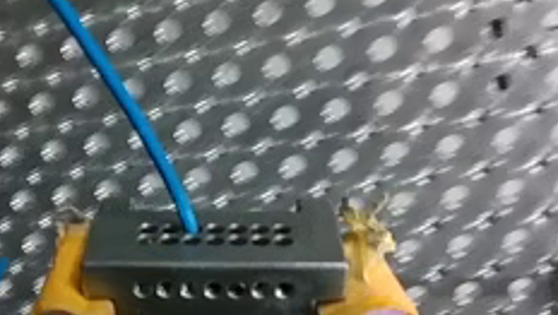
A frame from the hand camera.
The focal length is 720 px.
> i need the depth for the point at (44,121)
Roughly 0.298 meters.
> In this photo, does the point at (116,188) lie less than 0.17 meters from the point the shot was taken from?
No.
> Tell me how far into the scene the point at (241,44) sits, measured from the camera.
Roughly 0.281 meters.
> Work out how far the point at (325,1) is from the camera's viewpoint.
Roughly 0.274 meters.
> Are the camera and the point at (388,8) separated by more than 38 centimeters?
No.
